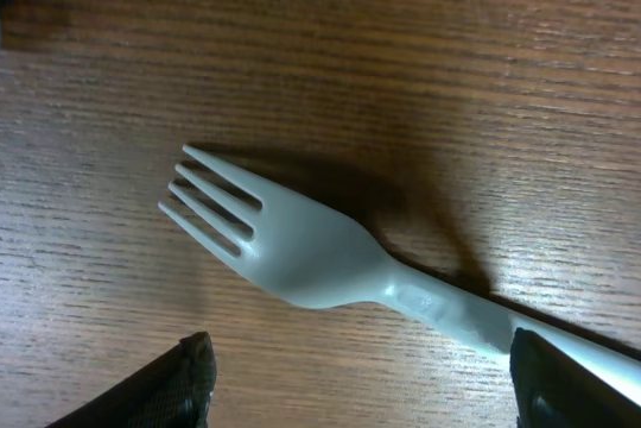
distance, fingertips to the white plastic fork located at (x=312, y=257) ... 2.7 cm
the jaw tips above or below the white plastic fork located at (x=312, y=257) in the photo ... below
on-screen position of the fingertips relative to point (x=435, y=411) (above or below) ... above
